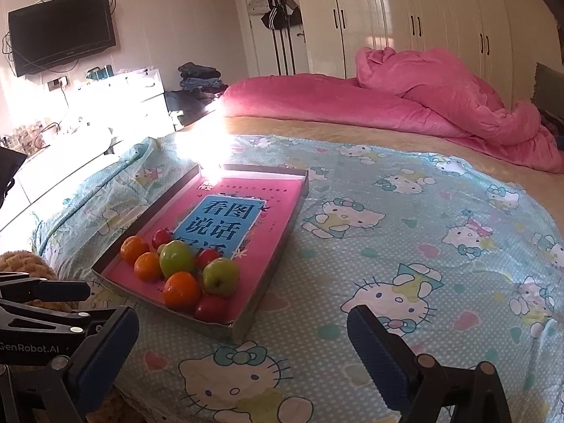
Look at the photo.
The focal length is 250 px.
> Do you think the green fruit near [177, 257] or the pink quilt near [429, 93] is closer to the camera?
the green fruit
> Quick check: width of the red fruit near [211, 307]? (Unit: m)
about 0.029 m
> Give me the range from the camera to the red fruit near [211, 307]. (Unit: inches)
about 9.3 in
